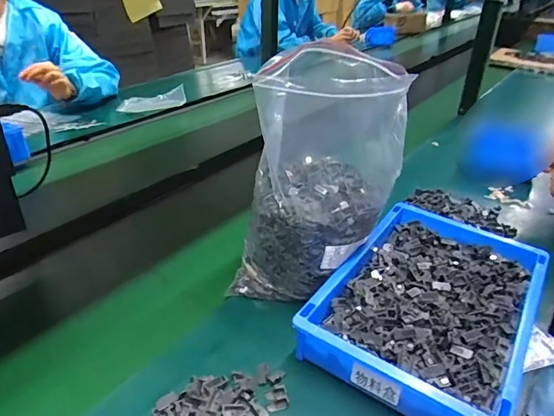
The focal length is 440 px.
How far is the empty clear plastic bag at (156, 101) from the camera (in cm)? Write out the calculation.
Endpoints: (116, 111), (185, 92)
True size ≈ 21.4 cm
Size in the image = √((185 − 116)² + (111 − 92)²) = 72 px
Depth = focal length × true size ÷ size in the image = 440 × 21.4 ÷ 72 = 130.8 cm
